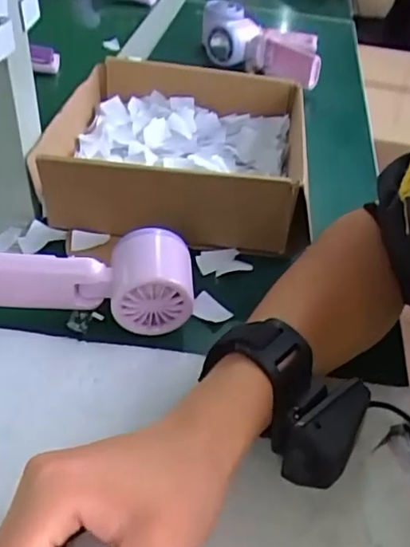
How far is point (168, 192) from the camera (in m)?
0.503
